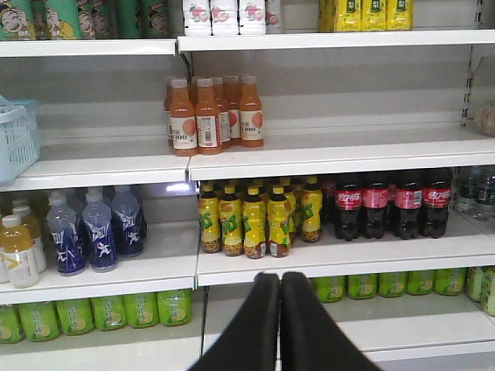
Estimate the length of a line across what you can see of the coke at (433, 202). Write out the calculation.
Actual size ≈ 7.7 cm
Edges: (422, 201), (448, 204)
Size in the image = √((448 − 422)² + (204 − 201)²) = 26 px
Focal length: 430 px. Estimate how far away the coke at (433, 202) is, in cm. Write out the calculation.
Depth = focal length × actual size / size in the image = 430 × 7.7 / 26 = 127.3 cm
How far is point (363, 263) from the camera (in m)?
1.201
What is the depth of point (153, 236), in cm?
138.1
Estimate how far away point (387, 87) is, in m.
1.389
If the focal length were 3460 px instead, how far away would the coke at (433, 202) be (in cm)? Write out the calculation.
Depth = focal length × actual size / size in the image = 3460 × 7.7 / 26 = 1024.7 cm
